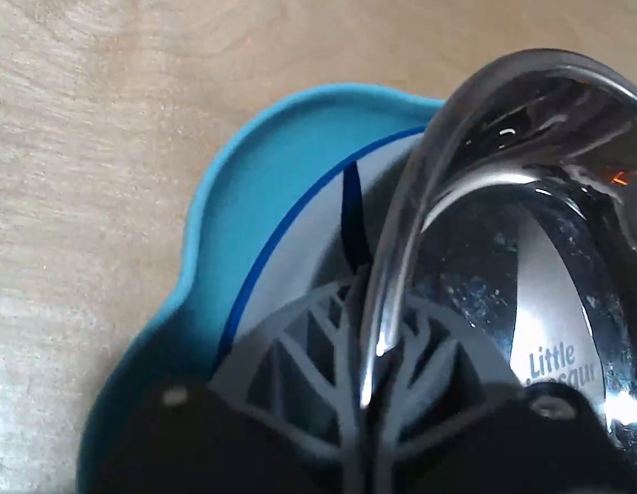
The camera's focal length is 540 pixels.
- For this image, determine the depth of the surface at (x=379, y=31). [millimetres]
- 241 millimetres
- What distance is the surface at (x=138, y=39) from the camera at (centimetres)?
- 19.0 centimetres
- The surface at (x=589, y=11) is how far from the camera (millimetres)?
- 331 millimetres
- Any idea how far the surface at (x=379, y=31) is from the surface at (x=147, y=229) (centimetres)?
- 14.2 centimetres
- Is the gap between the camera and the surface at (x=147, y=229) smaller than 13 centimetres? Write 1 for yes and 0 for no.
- 0
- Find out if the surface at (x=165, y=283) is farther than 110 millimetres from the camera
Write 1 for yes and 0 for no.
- 1
